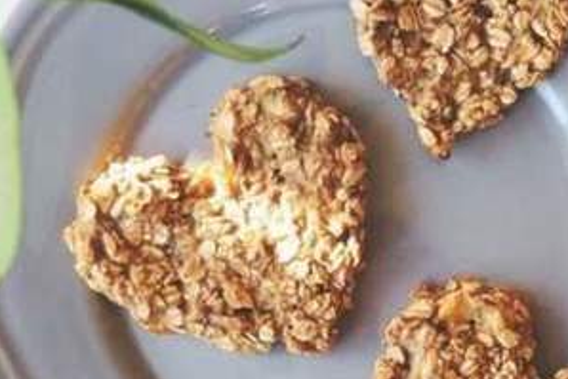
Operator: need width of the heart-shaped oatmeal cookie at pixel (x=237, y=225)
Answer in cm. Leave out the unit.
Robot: 8.2
